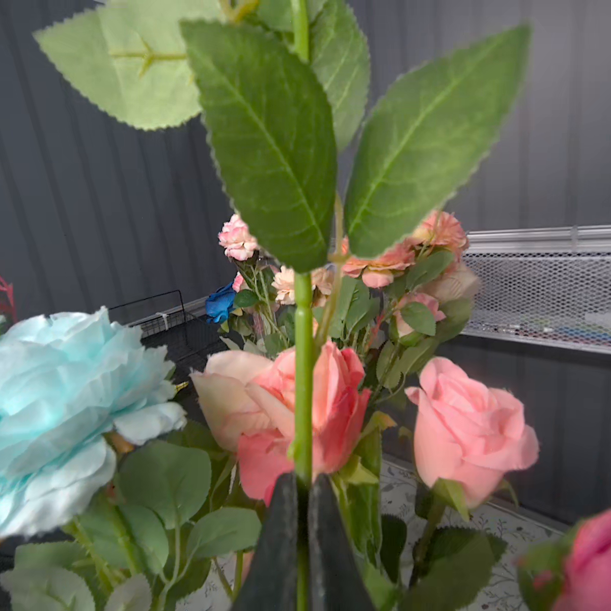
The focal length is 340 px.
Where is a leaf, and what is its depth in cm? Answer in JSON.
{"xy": [433, 123], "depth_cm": 6.2}
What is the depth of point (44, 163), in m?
0.571
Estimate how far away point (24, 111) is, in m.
0.548
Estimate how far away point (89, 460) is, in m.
0.103
